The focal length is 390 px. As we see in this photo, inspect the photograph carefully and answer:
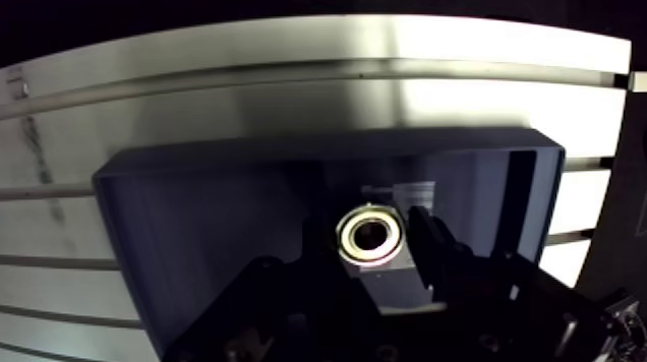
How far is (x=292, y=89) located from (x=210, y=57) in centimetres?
3.9

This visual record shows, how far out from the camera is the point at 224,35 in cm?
15.4

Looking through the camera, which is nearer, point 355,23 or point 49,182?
point 355,23

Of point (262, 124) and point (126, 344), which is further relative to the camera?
point (126, 344)

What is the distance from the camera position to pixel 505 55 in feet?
0.536

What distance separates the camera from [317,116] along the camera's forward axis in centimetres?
17.2

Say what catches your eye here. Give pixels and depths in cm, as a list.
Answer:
- bearing [371, 233]: 18.2 cm
- dark blue tray [200, 207]: 18.2 cm

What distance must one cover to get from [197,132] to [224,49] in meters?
0.041

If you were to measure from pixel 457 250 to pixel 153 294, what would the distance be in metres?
0.154

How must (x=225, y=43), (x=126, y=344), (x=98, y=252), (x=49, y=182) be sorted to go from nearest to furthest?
(x=225, y=43) → (x=49, y=182) → (x=98, y=252) → (x=126, y=344)

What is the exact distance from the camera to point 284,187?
180 mm

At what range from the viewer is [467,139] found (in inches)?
6.34

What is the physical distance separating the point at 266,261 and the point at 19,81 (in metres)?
0.160

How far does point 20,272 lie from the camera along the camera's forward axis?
203 mm

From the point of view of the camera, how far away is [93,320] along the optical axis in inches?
8.83

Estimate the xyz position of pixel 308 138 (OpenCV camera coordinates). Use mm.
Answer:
(-6, -18, 169)

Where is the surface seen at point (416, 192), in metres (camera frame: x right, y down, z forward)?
(0.044, 0.006, 0.183)

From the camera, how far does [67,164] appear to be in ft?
0.568
